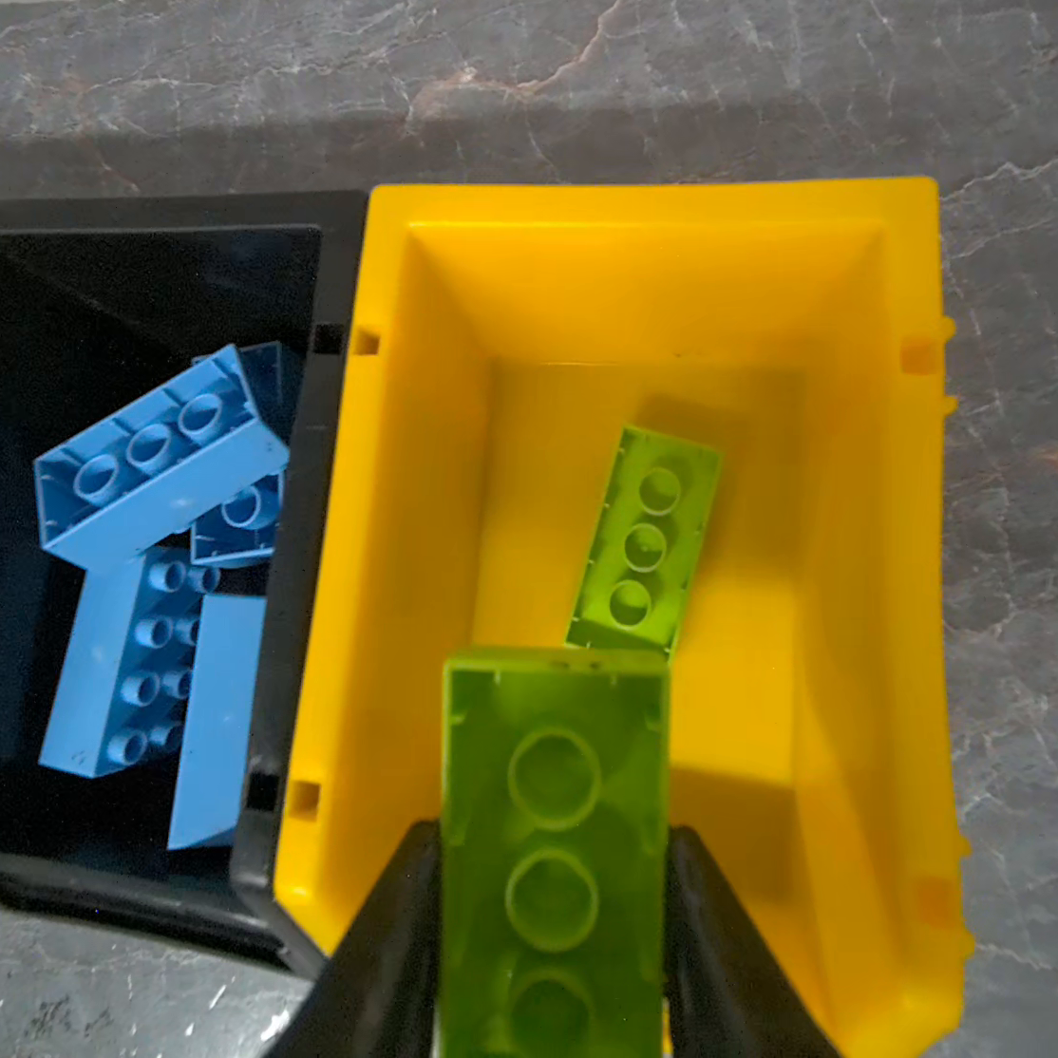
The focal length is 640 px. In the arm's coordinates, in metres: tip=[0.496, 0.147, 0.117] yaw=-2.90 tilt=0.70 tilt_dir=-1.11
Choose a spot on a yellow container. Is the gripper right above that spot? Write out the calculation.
Yellow container: pixel (916, 511)
Where the gripper would land: (548, 852)
Error right in the picture ≈ 0.064 m
Error up in the picture ≈ 0.050 m
Picture right, in the arm's axes = (cos(yaw), sin(yaw)) = (cos(-2.90), sin(-2.90)) = (-0.971, -0.239)
Picture up, in the arm's axes = (-sin(yaw), cos(yaw)) = (0.239, -0.971)
Move = error right * picture right + error up * picture up = 0.064 * (-0.971, -0.239) + 0.050 * (0.239, -0.971) = (-0.050, -0.064) m
Goal = tip + move = (0.496, 0.147) + (-0.050, -0.064) = (0.446, 0.083) m
Length of the move = sqrt((-0.050)^2 + (-0.064)^2) = 0.081 m
Lined up (within 0.02 m)? 0.081 >= 0.02, so no
